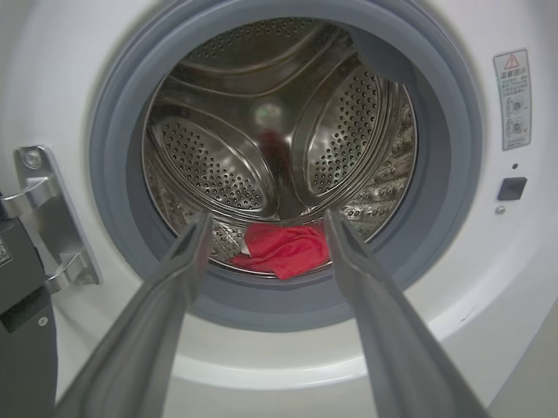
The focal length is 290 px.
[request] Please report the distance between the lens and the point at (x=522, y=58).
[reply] Estimated at 20.9 centimetres.
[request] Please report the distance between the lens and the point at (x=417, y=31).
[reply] Estimated at 19.5 centimetres.
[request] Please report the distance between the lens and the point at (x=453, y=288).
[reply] Estimated at 32.6 centimetres.
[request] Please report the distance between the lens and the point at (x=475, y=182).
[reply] Estimated at 26.2 centimetres.
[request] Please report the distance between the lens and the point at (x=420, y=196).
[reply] Estimated at 30.8 centimetres.
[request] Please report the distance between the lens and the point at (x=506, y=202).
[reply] Estimated at 27.3 centimetres.
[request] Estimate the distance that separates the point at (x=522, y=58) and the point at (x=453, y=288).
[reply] Looks like 23.6 centimetres.
